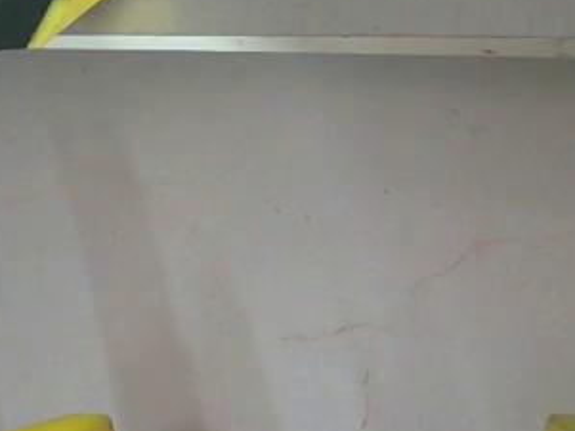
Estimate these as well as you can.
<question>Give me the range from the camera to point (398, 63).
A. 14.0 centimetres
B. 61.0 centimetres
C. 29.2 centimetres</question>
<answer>C</answer>
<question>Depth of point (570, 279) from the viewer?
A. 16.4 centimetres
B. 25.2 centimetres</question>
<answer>B</answer>
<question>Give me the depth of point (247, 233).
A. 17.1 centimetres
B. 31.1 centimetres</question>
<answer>B</answer>
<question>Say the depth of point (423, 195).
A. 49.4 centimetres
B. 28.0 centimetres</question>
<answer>B</answer>
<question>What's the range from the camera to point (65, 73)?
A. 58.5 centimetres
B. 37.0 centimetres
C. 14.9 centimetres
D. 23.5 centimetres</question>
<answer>B</answer>
